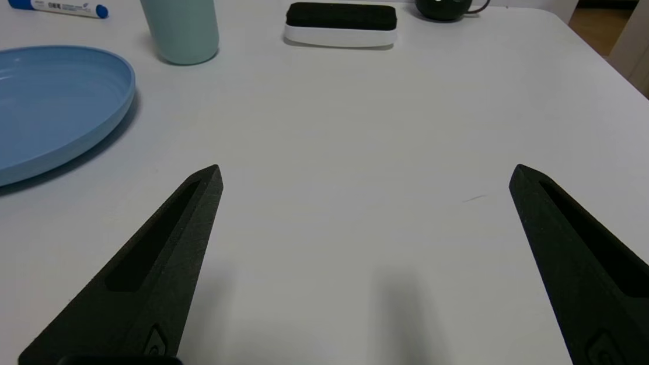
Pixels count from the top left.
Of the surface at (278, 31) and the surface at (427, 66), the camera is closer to the surface at (427, 66).
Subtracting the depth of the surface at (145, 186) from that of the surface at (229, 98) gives 9 cm.
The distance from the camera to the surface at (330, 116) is 33 cm.
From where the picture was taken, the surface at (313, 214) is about 25 cm away.
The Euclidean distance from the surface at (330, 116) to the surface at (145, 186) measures 16 cm.
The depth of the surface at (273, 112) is 34 cm.
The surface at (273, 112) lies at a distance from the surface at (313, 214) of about 13 cm.
